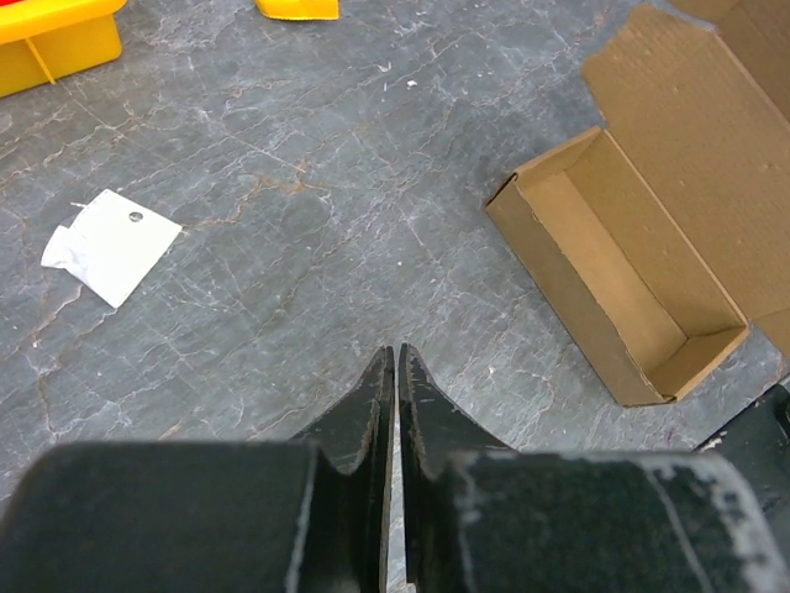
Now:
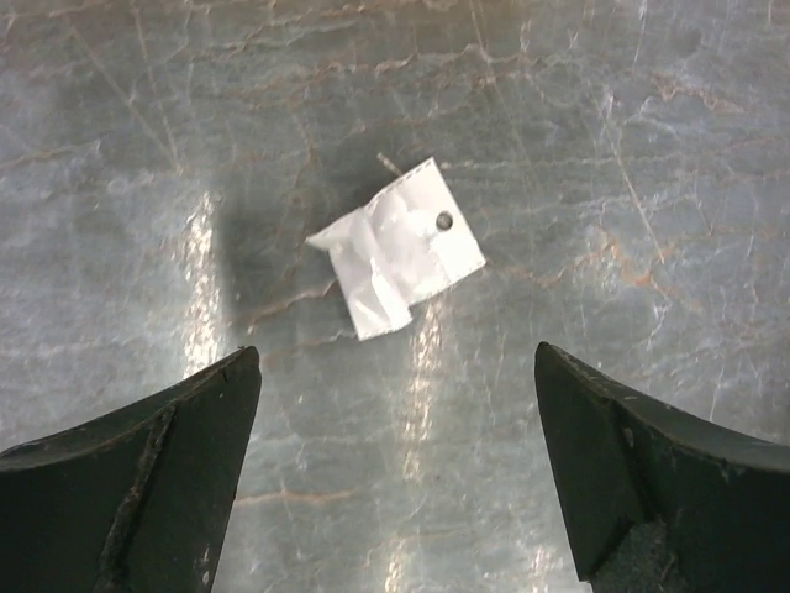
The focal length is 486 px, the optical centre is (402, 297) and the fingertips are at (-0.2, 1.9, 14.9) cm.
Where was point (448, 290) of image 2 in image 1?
[166, 254]
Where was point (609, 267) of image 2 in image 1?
[269, 191]
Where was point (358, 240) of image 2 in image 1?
[73, 245]
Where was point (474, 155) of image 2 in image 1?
[135, 175]
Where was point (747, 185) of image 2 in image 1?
[326, 111]
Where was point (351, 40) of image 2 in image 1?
[19, 156]
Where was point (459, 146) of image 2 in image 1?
[122, 175]
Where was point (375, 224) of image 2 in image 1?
[82, 233]
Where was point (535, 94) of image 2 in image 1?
[153, 130]
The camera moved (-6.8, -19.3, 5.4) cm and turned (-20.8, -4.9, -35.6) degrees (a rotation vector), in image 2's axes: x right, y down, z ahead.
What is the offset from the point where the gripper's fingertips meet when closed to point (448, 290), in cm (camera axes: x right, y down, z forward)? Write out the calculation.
Same point in image 1: (166, 254)
Lens distortion: small
With the camera's turn undone = (166, 254) rotated by (20.8, 4.9, 35.6) degrees = (315, -63)
Disparity in y = -63 − 290 = -353 px
Pixels from centre = -63 − 297 = -360 px
Depth = (focal length × move down − pixels from centre × move ahead) / disparity = (486 × (-19.3) − (-360) × 5.4) / (-353) = (-9379.8 − (-1944)) / (-353) = -7435.8 / (-353) = 21.1 cm
Right of the camera = (x − centre x) × depth / focal length = (448 − 402) × 21.1 / 486 = 2.0 cm
Down from the camera = (y − centre y) × depth / focal length = (290 − 297) × 21.1 / 486 = -0.3 cm
Offset = (right, down, depth) − fingertips = (2.0, -0.3, 21.1) − (-0.2, 1.9, 14.9) = (2.2, -2.2, 6.2) cm
Would closing now pinch that exact spot? no
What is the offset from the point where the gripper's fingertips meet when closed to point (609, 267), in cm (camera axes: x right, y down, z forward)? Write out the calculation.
Same point in image 1: (269, 191)
Lens distortion: small
With the camera's turn undone = (269, 191) rotated by (20.8, 4.9, 35.6) degrees = (451, -65)
Disparity in y = -65 − 267 = -332 px
Pixels from centre = -65 − 297 = -362 px
Depth = (focal length × move down − pixels from centre × move ahead) / disparity = (486 × (-19.3) − (-362) × 5.4) / (-332) = (-9379.8 − (-1954.8)) / (-332) = -7425 / (-332) = 22.4 cm
Right of the camera = (x − centre x) × depth / focal length = (609 − 402) × 22.4 / 486 = 9.5 cm
Down from the camera = (y − centre y) × depth / focal length = (267 − 297) × 22.4 / 486 = -1.4 cm
Offset = (right, down, depth) − fingertips = (9.5, -1.4, 22.4) − (-0.2, 1.9, 14.9) = (9.7, -3.3, 7.5) cm
Would closing now pinch that exact spot? no
